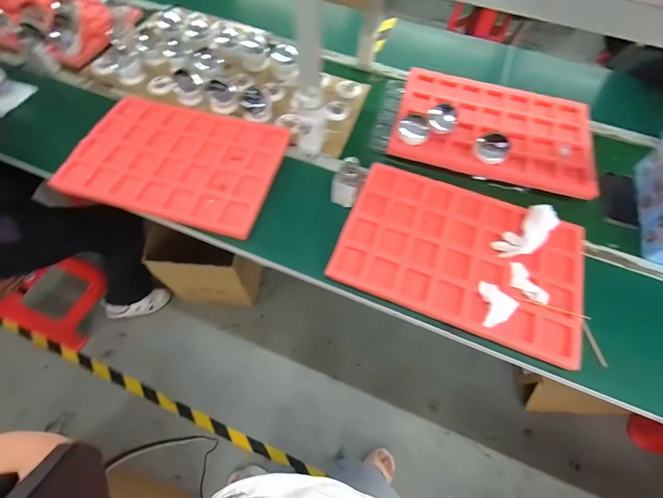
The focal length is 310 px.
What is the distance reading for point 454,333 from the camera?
0.618m

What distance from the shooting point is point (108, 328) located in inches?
49.07

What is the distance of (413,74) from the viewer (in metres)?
0.951

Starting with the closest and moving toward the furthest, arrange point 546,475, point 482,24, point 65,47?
point 65,47 → point 546,475 → point 482,24

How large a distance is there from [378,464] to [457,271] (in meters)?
0.826

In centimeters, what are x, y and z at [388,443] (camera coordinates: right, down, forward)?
(21.9, 74.9, 120.2)

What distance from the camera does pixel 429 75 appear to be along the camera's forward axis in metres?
0.940

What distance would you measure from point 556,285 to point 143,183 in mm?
950

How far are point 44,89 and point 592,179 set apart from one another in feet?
5.308

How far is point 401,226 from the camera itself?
0.706m

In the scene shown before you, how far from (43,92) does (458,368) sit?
1.775 meters

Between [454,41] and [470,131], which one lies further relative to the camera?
[454,41]

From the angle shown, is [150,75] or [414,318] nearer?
[414,318]

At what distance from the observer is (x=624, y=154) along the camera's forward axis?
0.847 meters

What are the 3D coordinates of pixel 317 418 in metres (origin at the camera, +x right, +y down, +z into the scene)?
(-0.058, 0.672, 1.232)

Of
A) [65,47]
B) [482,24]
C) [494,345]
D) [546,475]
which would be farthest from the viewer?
[482,24]

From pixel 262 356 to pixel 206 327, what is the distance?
0.266 meters

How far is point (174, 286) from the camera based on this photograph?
1142mm

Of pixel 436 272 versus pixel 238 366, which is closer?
pixel 436 272

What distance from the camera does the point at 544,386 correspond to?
121.6 cm

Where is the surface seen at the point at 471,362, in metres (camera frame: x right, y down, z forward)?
(0.561, 0.456, 1.271)

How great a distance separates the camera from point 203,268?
1150 mm

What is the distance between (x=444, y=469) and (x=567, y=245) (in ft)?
3.160
